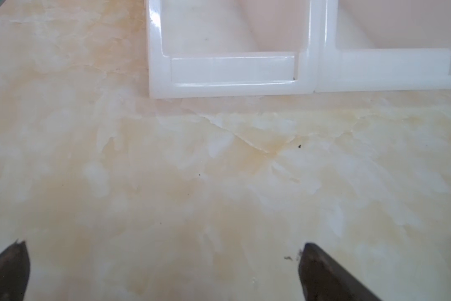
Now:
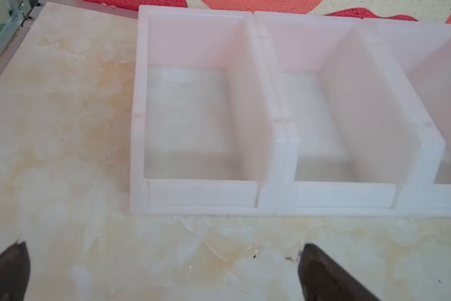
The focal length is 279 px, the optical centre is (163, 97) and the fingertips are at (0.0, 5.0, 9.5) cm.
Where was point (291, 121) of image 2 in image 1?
out of view
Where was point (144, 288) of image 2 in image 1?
[173, 181]
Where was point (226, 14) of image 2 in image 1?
out of view
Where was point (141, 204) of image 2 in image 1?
[162, 85]
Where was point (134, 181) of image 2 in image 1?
[153, 55]
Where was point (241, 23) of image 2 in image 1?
out of view
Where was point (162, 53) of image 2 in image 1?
out of view
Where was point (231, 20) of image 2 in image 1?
out of view
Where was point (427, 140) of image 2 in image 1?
out of view
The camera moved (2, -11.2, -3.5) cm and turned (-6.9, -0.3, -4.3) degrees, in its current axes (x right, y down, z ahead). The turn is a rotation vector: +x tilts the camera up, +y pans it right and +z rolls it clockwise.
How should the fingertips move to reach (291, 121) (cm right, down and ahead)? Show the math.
Same point in image 1: out of view, so can't triangulate
Depth ~ 22.2 cm
Right of the camera = (x - centre x) * depth / focal length = (291 - 163) * 22.2 / 279 = 10.2 cm
Down from the camera = (y - centre y) * depth / focal length = (121 - 97) * 22.2 / 279 = 1.9 cm
From the fingertips = (right, down, depth) - fingertips = (10.2, 1.9, 22.2) - (0.0, 5.0, 9.5) = (10.2, -3.1, 12.7) cm
Would the fingertips close on that exact spot? no
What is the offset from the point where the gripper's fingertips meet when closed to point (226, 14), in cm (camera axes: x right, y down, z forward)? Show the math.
Same point in image 1: out of view, so can't triangulate
Depth ~ 28.6 cm
Right of the camera ~ 6.4 cm
Down from the camera ~ -8.0 cm
From the fingertips = (right, down, depth) - fingertips = (6.4, -8.0, 28.6) - (0.0, 5.0, 9.5) = (6.4, -13.0, 19.1) cm
Would the fingertips close on that exact spot? no
